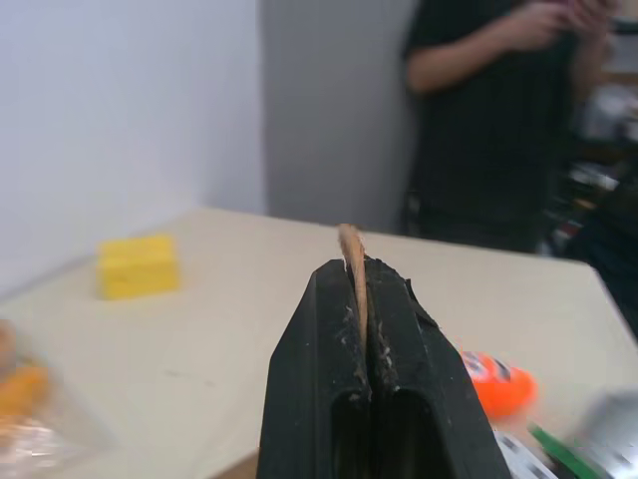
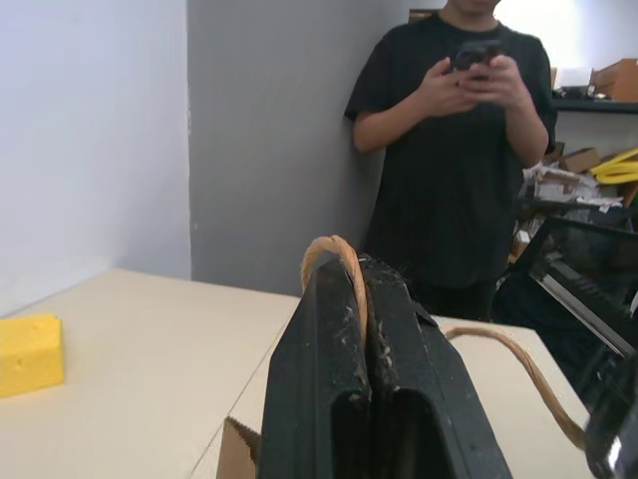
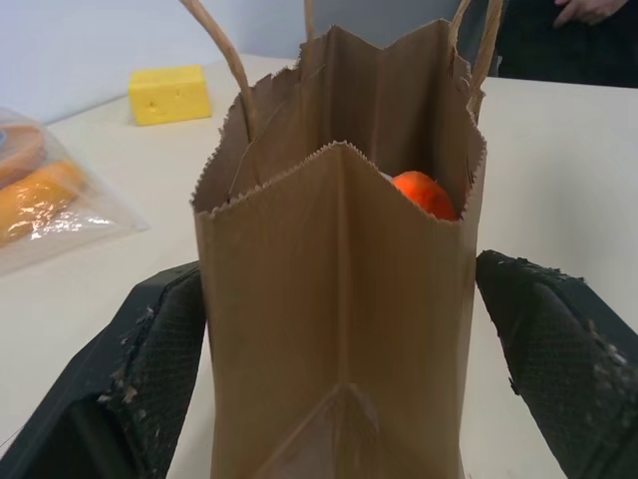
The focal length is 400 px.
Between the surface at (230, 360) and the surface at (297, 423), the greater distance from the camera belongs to the surface at (297, 423).
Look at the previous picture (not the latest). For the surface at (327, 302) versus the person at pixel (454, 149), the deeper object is the person at pixel (454, 149).
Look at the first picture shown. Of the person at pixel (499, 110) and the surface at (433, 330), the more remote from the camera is the person at pixel (499, 110).
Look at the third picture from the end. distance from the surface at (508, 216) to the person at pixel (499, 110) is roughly two hundred forty millimetres
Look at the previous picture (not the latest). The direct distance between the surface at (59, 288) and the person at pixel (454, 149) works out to eight hundred fifteen millimetres.
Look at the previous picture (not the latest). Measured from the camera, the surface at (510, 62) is six hundred seventy-four millimetres away.
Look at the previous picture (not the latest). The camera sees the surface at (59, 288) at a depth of six hundred thirty-one millimetres.
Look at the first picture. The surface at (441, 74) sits eight hundred fifty-eight millimetres from the camera.
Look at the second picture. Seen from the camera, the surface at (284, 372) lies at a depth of sixty-three millimetres.
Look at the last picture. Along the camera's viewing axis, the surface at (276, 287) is ninety millimetres out.
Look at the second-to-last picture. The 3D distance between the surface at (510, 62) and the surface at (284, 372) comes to seven hundred seventy-three millimetres.
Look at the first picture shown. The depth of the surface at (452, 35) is eight hundred forty-seven millimetres.
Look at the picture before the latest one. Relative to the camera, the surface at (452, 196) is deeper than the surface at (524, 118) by one hundred thirty-nine millimetres.
